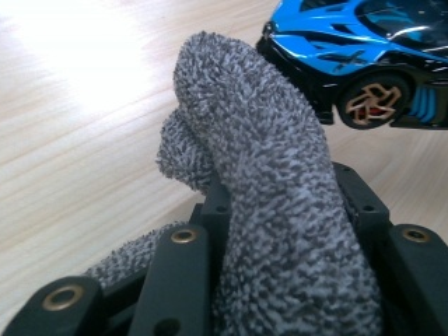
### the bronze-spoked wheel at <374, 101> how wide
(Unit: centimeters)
2.1 centimeters

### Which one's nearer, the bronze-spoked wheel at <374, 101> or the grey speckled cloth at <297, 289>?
the grey speckled cloth

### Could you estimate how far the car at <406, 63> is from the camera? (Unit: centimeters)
8.7 centimeters

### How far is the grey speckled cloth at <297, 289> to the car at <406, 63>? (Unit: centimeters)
7.1 centimeters

